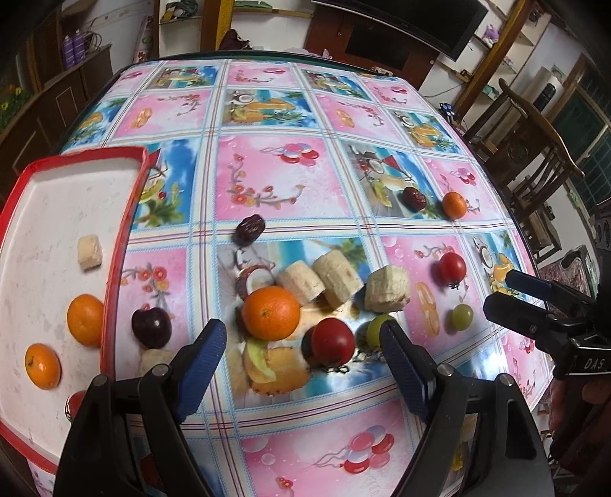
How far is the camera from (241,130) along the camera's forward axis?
0.240 metres

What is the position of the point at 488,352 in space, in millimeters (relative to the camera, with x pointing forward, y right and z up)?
(186, 206, -104)

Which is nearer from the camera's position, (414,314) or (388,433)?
(388,433)

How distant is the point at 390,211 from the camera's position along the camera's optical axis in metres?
0.233

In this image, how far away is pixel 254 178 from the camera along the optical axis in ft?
0.690

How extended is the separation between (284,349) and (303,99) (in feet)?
1.140

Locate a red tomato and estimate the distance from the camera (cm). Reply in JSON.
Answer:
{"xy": [331, 343], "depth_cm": 13.7}

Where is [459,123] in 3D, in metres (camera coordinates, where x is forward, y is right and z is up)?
(1.545, 1.442, 1.243)

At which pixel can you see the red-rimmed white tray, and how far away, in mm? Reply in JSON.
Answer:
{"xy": [115, 268], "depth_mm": 125}

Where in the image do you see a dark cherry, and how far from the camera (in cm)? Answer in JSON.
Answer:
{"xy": [152, 327], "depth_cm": 11.8}

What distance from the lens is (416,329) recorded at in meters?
0.180

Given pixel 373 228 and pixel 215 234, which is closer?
pixel 215 234

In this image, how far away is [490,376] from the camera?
0.172 metres

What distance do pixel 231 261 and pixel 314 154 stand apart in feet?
0.510

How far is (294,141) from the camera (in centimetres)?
24.9

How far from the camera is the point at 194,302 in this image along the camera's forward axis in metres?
0.151

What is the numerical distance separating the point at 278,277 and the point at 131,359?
0.406 feet

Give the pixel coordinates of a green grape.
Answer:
(375, 330)

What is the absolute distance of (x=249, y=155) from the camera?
0.732 feet

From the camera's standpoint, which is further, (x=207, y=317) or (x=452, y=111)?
(x=452, y=111)

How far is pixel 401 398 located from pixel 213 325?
151 millimetres
